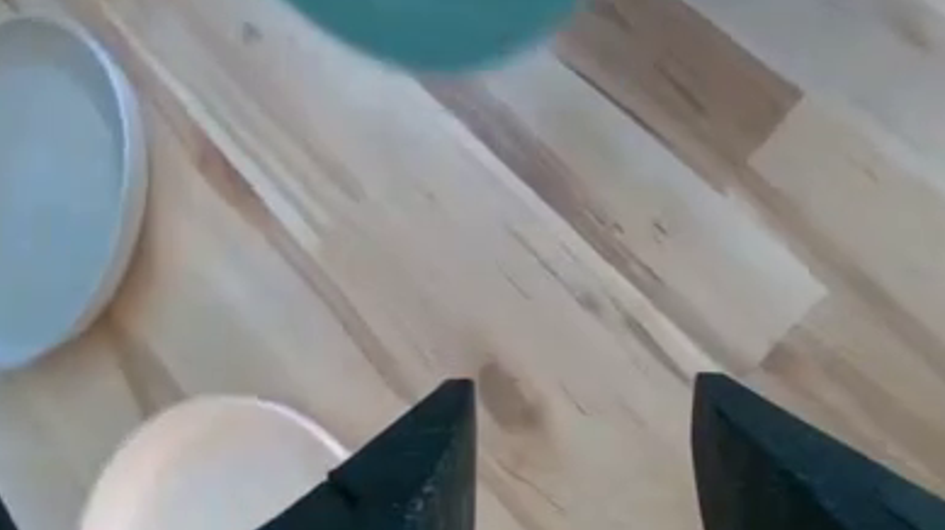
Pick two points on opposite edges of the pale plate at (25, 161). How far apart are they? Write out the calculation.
Actual span ≈ 19.0 cm
Edge pixels: (0, 365), (45, 21)
Span in the image = sqrt((45 - 0)^2 + (365 - 21)^2) = 347 px
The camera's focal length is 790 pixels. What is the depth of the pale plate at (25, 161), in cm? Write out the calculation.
Depth = focal length * actual span / span in the image = 790 * 19.0 / 347 = 43.3 cm
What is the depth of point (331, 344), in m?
0.338
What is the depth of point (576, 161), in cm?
29.9
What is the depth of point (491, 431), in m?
0.303
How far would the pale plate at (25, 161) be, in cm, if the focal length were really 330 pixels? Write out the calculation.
Depth = focal length * actual span / span in the image = 330 * 19.0 / 347 = 18.1 cm
